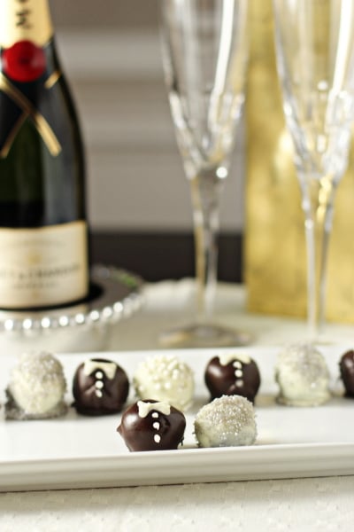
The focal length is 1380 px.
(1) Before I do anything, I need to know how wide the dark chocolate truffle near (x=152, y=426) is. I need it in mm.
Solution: 33mm.
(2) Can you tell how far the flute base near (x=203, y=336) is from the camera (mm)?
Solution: 957mm.
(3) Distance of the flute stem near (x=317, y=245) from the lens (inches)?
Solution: 35.1in.
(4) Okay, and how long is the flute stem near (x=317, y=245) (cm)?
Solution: 10.3cm.
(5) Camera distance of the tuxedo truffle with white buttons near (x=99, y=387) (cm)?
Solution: 72.6cm.
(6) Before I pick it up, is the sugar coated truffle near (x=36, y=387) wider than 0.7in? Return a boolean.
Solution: True
